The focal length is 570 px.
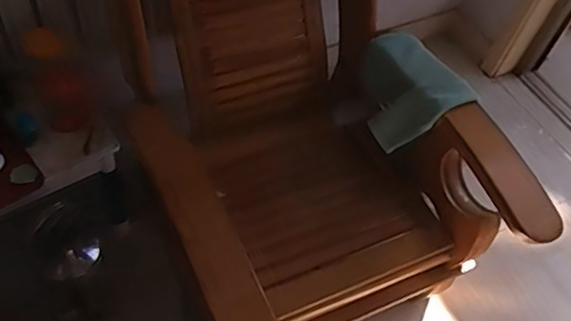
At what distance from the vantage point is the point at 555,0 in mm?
1941

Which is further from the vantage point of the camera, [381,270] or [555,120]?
[555,120]

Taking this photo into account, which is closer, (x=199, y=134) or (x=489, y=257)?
(x=199, y=134)

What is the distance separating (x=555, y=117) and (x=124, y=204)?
1.61 meters

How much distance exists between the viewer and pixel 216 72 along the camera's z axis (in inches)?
55.08

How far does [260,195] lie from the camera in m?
1.40

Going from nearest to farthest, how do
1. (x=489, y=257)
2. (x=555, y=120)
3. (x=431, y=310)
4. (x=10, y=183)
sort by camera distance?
(x=10, y=183) < (x=431, y=310) < (x=489, y=257) < (x=555, y=120)

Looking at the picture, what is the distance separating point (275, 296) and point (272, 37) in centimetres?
62.4

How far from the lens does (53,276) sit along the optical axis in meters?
1.21

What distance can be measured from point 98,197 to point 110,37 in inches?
18.42

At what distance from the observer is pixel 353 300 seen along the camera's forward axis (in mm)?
1321

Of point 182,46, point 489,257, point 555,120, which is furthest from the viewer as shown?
point 555,120

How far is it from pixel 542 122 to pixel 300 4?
48.81 inches

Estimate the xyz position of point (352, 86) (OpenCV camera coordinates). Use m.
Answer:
(0.177, -0.197, 1.527)

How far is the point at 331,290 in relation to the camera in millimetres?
1288

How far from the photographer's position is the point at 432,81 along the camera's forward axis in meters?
1.34

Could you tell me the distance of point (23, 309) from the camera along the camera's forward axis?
119.9cm

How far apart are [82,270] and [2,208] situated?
0.22 metres

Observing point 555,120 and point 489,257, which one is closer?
point 489,257

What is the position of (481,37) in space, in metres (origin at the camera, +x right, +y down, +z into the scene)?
(0.722, -0.456, 2.140)

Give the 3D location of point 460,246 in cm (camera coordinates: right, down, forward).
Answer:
(40.1, 19.7, 134.7)

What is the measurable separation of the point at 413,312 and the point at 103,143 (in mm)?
936

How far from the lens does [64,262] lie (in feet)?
3.98
